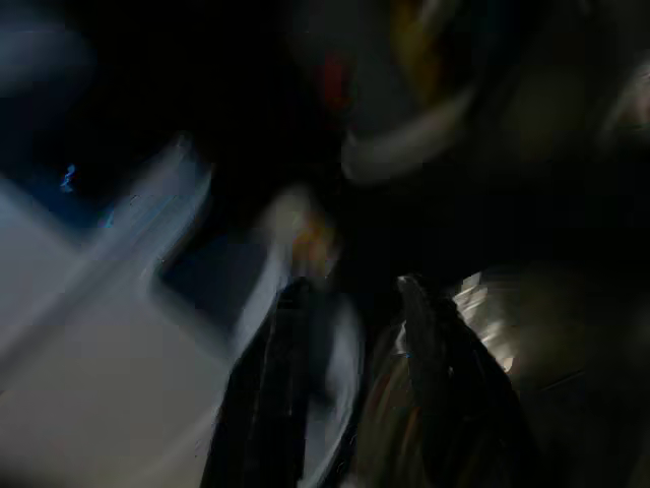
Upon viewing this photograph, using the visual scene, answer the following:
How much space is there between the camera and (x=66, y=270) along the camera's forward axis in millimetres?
190

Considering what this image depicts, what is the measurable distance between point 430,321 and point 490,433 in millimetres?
27

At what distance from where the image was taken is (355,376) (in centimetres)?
31.9

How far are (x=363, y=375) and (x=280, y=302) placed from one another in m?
0.251

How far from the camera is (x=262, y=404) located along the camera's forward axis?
0.070 metres

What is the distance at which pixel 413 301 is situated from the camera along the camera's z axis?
3.88 inches

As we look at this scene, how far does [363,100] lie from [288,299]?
1.329 ft

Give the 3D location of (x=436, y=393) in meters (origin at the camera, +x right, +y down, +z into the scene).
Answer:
(0.021, 0.030, 0.080)

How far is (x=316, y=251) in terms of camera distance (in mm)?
457

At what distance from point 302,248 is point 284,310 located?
0.359 metres

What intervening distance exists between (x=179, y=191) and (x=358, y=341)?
0.198 m

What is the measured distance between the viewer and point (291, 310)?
9.0 centimetres

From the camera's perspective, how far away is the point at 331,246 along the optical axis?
478 millimetres

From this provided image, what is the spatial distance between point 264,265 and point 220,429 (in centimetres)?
25.3

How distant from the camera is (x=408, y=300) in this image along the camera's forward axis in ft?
0.336

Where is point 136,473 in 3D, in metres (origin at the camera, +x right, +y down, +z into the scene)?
(-0.114, 0.138, 0.241)

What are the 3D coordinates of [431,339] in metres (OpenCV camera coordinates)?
(0.022, 0.021, 0.087)

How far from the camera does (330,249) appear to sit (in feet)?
1.560
